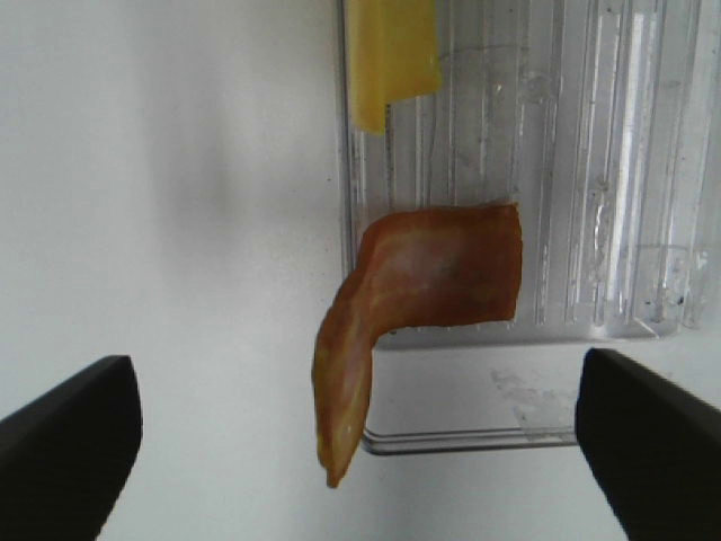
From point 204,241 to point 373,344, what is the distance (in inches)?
2.70

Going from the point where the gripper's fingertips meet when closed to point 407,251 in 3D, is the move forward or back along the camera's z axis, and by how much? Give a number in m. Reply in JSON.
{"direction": "forward", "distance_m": 0.068}

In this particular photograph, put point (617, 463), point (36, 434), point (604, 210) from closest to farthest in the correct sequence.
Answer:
point (36, 434)
point (617, 463)
point (604, 210)

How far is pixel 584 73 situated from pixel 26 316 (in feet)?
0.677

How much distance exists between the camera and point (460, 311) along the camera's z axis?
0.198 metres

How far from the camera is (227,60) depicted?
0.177 meters

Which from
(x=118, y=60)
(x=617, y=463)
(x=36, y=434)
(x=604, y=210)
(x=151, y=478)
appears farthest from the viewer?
(x=151, y=478)

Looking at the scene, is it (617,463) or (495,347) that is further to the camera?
(495,347)

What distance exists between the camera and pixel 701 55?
0.599 feet

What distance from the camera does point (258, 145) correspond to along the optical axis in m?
0.185

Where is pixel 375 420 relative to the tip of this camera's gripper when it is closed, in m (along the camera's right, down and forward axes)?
(0.007, 0.035, 0.093)

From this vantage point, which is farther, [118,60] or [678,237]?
[678,237]

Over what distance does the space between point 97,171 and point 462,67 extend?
0.407ft

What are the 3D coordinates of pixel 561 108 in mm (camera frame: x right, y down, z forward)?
(67, -45, 186)

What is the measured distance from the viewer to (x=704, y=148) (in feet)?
0.623

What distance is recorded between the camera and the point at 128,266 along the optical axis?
0.634ft

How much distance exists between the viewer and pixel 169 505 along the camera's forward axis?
0.219 meters

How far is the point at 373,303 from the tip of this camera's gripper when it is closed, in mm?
64

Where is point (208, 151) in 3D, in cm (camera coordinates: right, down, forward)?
(-4.9, -3.1, 18.4)

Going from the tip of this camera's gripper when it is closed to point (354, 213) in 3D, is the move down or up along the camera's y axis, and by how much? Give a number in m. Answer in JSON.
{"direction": "up", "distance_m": 0.043}

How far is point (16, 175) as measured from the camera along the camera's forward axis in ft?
0.601

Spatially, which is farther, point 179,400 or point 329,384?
point 179,400

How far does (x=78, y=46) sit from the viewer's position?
0.174m

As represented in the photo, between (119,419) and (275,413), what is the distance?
0.106 meters

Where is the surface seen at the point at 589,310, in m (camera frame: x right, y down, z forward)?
(0.085, 0.024, 0.206)
